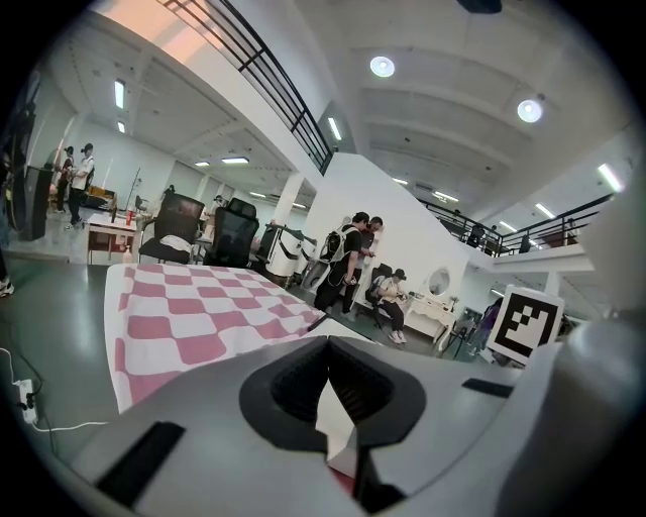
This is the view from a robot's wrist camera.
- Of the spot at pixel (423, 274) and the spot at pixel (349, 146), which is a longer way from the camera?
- the spot at pixel (349, 146)
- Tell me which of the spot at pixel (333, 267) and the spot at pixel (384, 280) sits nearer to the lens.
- the spot at pixel (333, 267)
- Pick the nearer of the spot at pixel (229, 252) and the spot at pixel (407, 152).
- the spot at pixel (229, 252)
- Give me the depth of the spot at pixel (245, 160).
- 291 centimetres
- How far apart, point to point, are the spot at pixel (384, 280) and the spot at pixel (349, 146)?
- 526 centimetres
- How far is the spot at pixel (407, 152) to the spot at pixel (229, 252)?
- 700 centimetres
